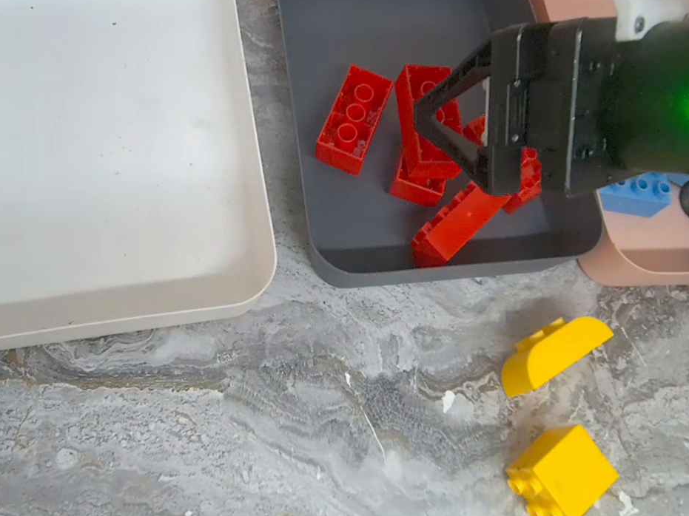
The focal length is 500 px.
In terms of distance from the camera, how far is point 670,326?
35.1cm

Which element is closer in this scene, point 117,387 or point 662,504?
point 117,387

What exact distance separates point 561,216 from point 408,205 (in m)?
0.10

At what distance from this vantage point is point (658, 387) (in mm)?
332

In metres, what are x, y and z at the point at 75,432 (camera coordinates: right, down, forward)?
(-0.146, 0.088, 0.256)

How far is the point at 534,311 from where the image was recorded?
33.5 centimetres

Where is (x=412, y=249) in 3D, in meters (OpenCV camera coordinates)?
(0.042, -0.004, 0.325)

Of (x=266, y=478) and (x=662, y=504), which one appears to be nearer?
(x=266, y=478)

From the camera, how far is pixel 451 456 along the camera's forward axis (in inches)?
11.39

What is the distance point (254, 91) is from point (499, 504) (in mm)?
297

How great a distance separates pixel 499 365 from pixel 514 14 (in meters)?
0.25

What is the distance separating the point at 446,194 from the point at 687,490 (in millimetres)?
225

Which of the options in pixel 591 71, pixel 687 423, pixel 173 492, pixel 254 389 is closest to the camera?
pixel 591 71

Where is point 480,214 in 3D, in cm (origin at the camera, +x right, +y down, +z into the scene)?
(8.2, -2.4, 31.2)

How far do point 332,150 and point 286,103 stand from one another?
0.204ft

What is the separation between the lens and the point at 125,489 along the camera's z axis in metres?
0.25

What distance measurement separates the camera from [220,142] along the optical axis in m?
0.33

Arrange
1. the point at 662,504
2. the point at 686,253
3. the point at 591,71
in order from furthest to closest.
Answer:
1. the point at 686,253
2. the point at 662,504
3. the point at 591,71

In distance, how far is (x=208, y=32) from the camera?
36.6 cm

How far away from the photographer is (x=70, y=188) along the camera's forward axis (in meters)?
0.30

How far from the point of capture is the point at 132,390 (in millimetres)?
269

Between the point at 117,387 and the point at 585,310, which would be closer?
the point at 117,387

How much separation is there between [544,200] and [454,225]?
9.4cm
